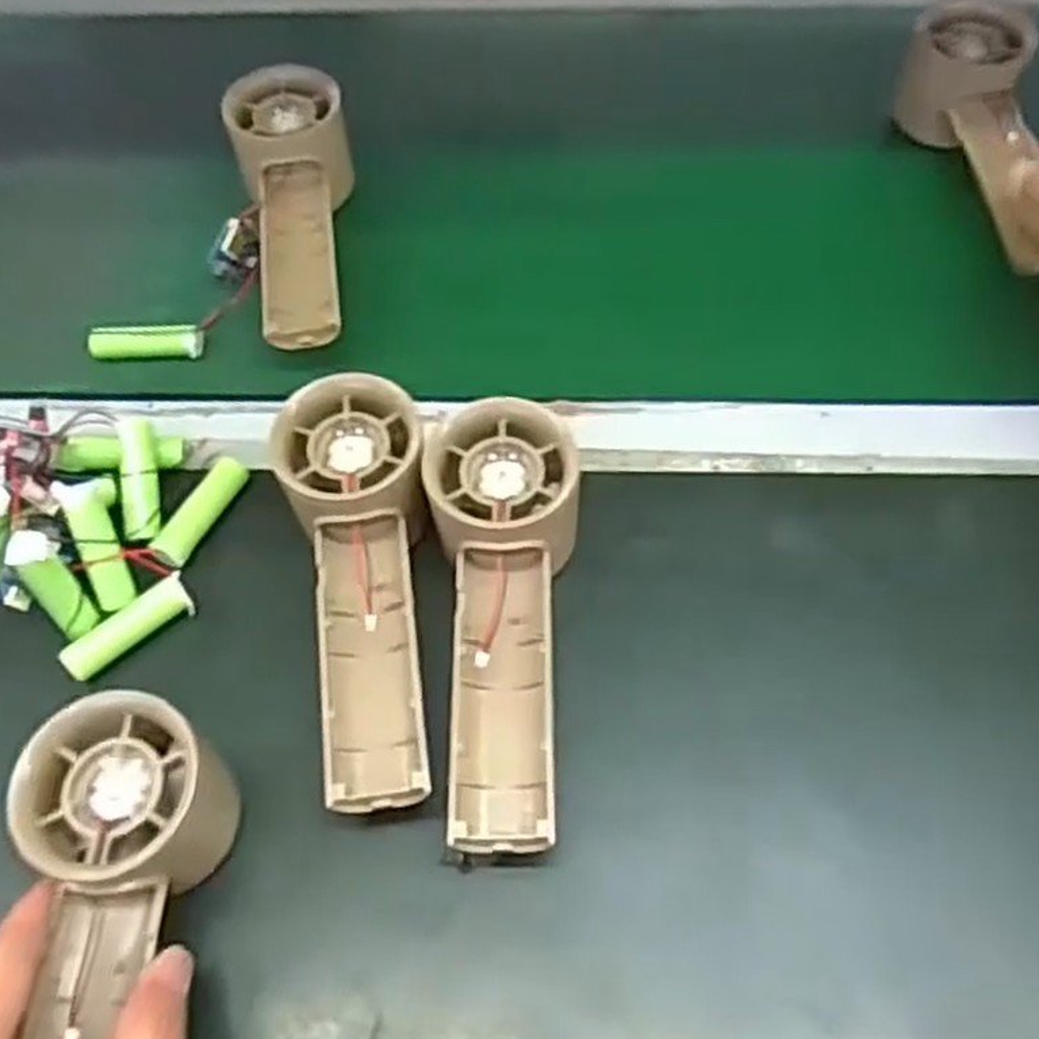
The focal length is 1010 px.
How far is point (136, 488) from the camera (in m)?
0.406
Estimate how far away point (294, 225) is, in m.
0.477
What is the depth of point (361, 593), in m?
0.345
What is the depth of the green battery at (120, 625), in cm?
39.2
